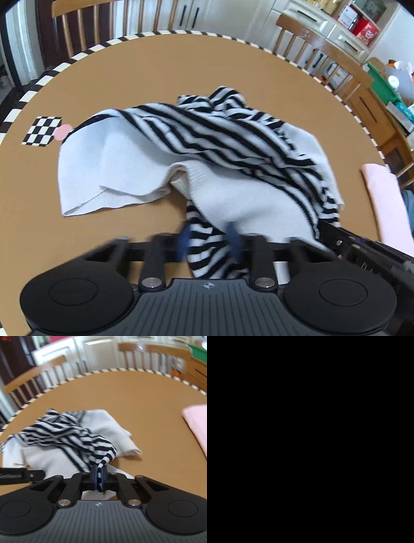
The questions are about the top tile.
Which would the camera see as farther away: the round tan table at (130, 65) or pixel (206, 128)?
The farther one is the round tan table at (130, 65).
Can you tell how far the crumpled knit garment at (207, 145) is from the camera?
Estimated at 16.4 centimeters.
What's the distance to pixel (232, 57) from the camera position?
Pixel (232, 57) sits about 36.9 centimeters away.
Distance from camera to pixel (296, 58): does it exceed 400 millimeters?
yep
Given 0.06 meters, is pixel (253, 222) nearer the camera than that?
nope
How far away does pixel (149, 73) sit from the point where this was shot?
About 27.3 centimeters.
